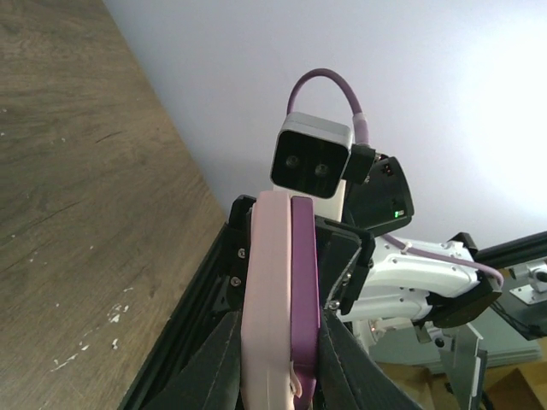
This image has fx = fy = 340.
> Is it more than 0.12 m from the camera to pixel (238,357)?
No.
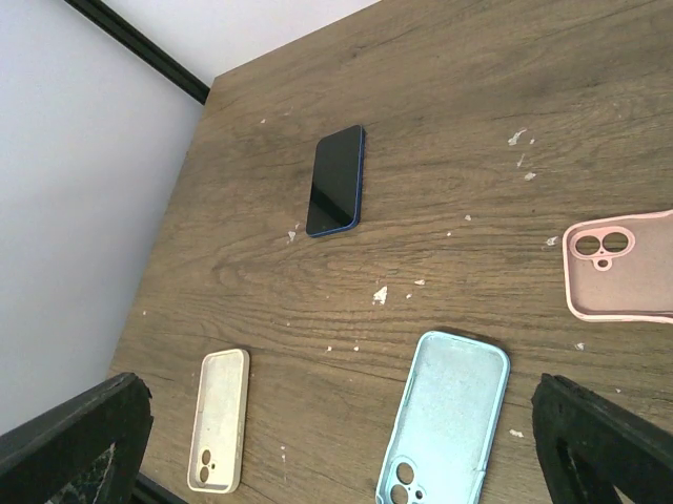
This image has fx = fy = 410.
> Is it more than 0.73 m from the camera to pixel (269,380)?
No.
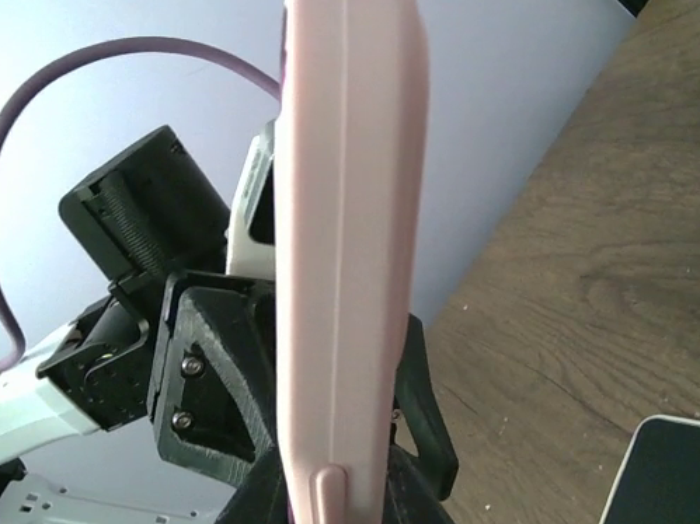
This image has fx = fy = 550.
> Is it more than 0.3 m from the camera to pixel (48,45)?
Yes.
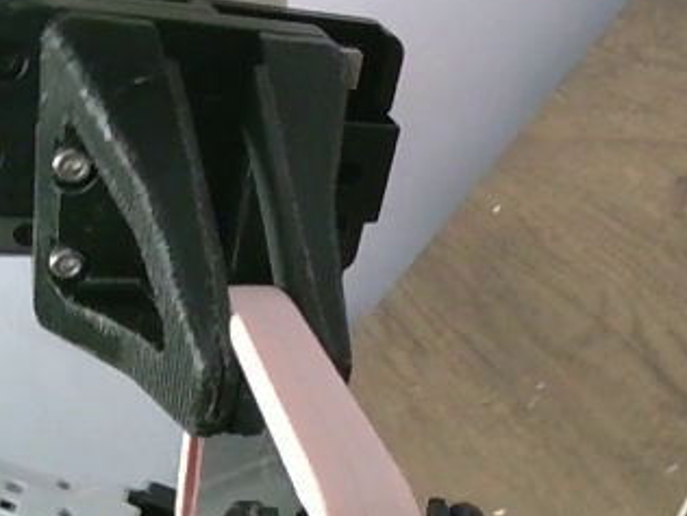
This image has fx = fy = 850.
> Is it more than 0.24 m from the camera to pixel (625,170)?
Yes.
